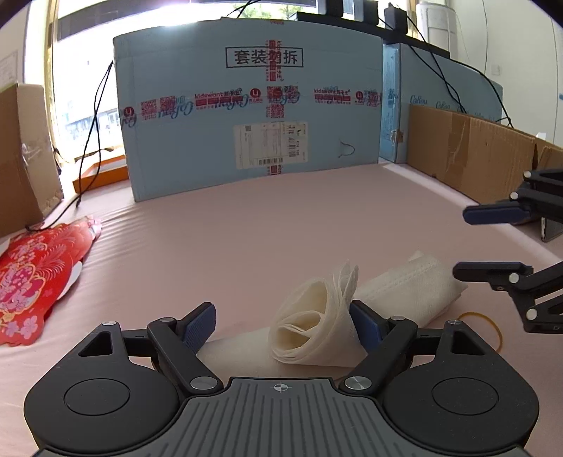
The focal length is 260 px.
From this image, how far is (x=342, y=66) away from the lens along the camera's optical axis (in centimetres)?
38.7

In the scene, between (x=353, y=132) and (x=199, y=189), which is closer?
(x=199, y=189)

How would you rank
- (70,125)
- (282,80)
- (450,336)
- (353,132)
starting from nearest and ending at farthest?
(450,336) < (282,80) < (353,132) < (70,125)

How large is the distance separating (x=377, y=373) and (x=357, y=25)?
0.556 meters

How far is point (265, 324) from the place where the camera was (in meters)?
0.176

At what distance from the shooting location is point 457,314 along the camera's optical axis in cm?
16.8

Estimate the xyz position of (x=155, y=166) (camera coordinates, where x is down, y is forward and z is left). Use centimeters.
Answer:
(-11.9, 36.4, 19.9)

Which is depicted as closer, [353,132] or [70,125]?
[353,132]

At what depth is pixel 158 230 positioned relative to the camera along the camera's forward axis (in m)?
0.296

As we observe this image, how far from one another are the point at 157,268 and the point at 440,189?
0.455 metres

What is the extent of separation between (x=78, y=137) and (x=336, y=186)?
2847 mm

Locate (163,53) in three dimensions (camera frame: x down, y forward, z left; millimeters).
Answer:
(-278, 283, 175)

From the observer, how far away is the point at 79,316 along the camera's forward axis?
17.0cm

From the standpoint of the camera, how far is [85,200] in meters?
0.419

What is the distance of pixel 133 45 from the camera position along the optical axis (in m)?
0.256

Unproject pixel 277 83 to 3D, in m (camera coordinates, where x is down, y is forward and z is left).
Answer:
(-0.258, 0.371, 0.008)

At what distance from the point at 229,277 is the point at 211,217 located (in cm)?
12.5

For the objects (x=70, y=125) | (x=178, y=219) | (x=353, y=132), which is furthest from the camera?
(x=70, y=125)

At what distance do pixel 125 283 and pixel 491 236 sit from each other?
430mm

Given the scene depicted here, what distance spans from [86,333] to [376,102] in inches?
22.24

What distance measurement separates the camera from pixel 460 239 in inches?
10.26

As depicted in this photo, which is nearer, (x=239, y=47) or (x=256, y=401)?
(x=256, y=401)

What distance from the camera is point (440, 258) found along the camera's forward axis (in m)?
0.231
